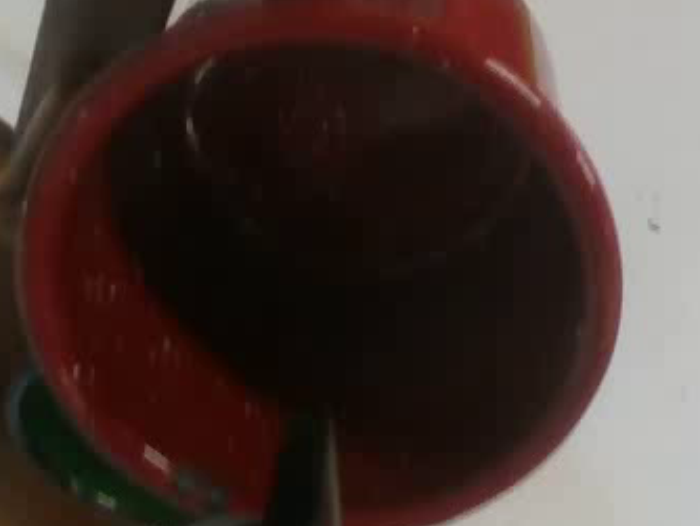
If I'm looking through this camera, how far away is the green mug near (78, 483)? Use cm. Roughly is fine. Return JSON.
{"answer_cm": 35}
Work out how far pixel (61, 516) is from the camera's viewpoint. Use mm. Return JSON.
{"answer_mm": 415}
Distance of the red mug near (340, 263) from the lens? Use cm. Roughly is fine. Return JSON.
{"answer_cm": 30}
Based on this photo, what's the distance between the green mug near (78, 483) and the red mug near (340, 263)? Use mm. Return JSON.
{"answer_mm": 107}
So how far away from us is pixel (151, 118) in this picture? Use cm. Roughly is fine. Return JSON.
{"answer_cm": 26}
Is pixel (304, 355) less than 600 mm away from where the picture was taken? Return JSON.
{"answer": true}
